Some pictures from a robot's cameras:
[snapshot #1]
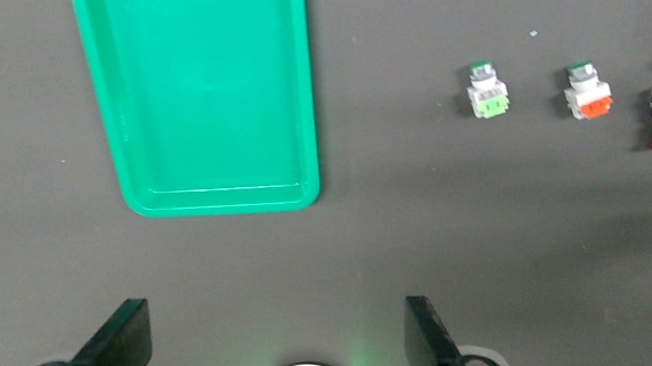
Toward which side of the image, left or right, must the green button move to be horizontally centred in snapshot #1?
left
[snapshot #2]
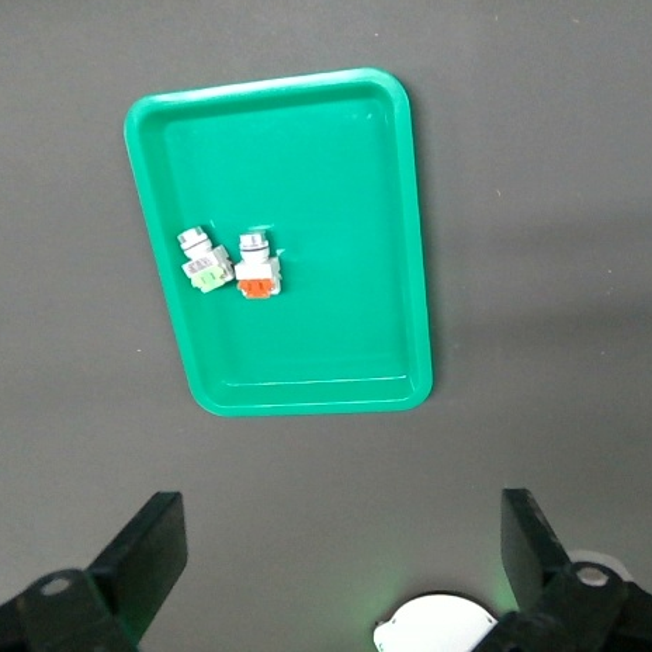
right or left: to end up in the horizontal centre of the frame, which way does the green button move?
right
